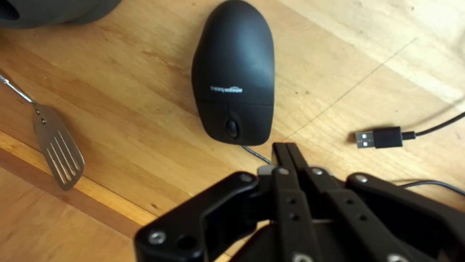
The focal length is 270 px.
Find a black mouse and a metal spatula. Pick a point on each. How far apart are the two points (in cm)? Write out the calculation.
Black mouse: pixel (233, 64), depth ~ 16.7 cm
Metal spatula: pixel (59, 147), depth ~ 28.1 cm
Gap in the image plane ~ 19.3 cm
Depth gap = 28.1 - 16.7 = 11.4 cm
Straight-line distance = sqrt(gap in the image plane**2 + depth gap**2) = sqrt(19.3**2 + 11.4**2) = 22.4 cm
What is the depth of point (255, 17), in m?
0.16
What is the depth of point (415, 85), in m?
0.18
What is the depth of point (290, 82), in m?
0.20
